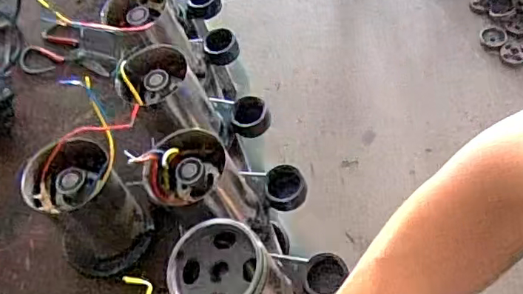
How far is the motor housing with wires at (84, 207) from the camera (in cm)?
63.1
